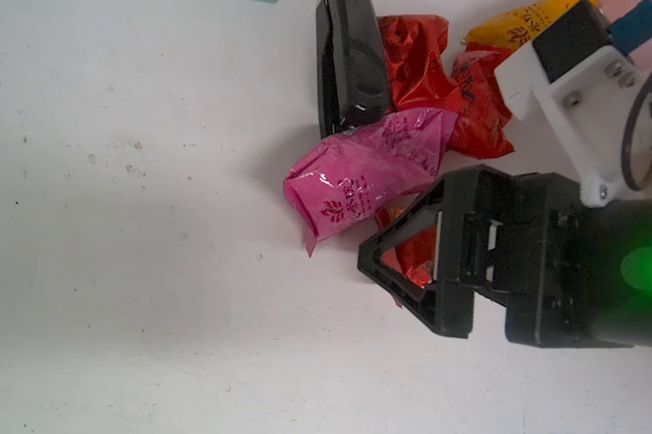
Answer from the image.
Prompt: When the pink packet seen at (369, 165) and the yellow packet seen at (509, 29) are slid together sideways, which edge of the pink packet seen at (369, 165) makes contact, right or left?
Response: right

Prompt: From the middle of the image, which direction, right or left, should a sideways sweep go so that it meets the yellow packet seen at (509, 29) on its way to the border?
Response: right

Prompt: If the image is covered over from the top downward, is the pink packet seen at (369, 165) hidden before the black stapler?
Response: no

